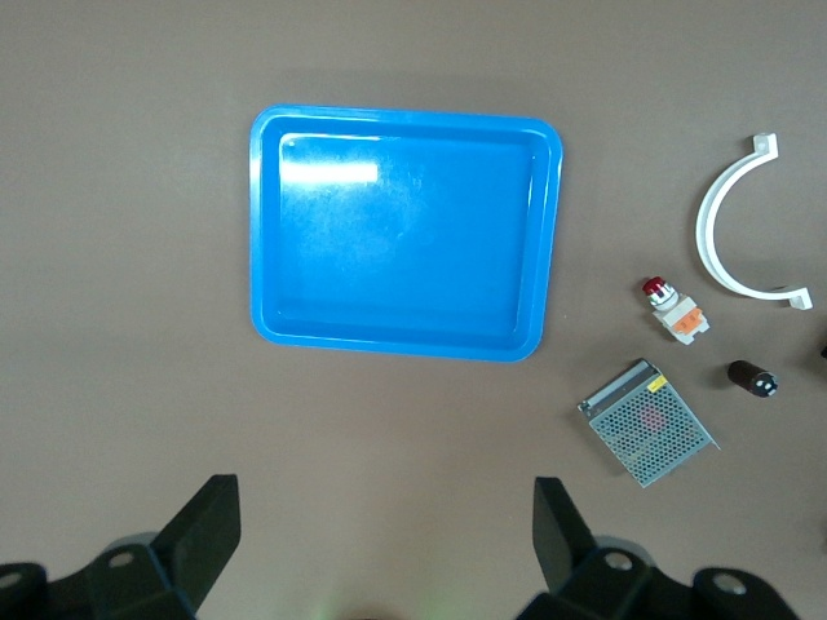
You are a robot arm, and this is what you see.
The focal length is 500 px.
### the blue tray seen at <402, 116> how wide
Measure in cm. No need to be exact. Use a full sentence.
The blue tray seen at <402, 116> is roughly 34 centimetres across.

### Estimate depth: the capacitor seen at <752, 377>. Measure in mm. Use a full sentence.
Along the camera's viewing axis, the capacitor seen at <752, 377> is 549 millimetres out.

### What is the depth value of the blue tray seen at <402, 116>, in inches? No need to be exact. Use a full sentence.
Relative to the camera, the blue tray seen at <402, 116> sits at a depth of 20 inches.

